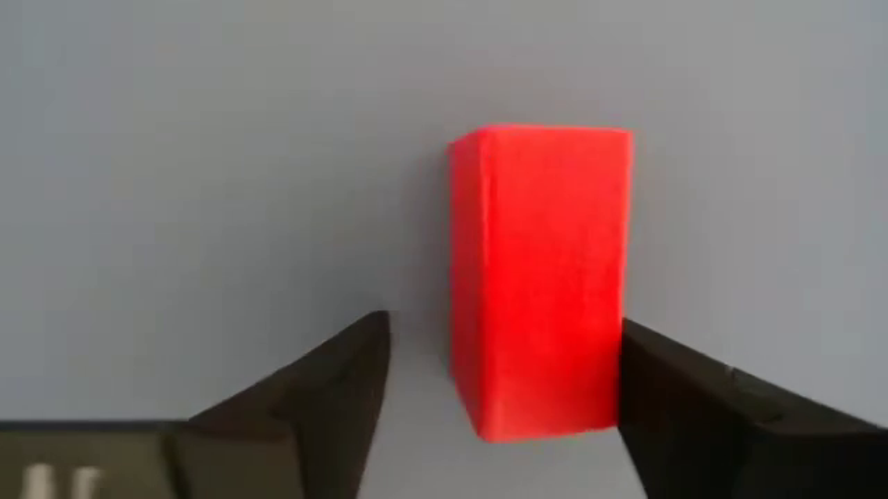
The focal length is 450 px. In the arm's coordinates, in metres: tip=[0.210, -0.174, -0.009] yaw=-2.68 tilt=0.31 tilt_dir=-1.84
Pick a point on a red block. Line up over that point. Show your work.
Red block: at (537, 175)
Going straight down, the gripper lands at: (488, 328)
Gap right in the picture ~ -0.002 m
Gap up in the picture ~ 0.036 m
Picture right, in the arm's axes = (cos(yaw), sin(yaw)) = (cos(-2.68), sin(-2.68)) = (-0.895, -0.445)
Picture up, in the arm's axes = (-sin(yaw), cos(yaw)) = (0.445, -0.895)
Move = gap right * picture right + gap up * picture up = -0.002 * (-0.895, -0.445) + 0.036 * (0.445, -0.895) = (0.018, -0.031) m
Target = tip + move = (0.210, -0.174) + (0.018, -0.031) = (0.228, -0.205) m
Length of the move = sqrt(0.018**2 + (-0.031)**2) = 0.036 m
Lined up to begin with (within 0.02 m)? 0.036 >= 0.02, so no
